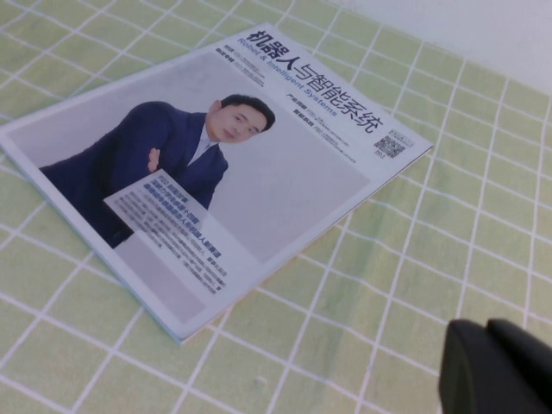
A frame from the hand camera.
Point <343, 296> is 0 cm above the table.
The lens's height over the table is 31 cm.
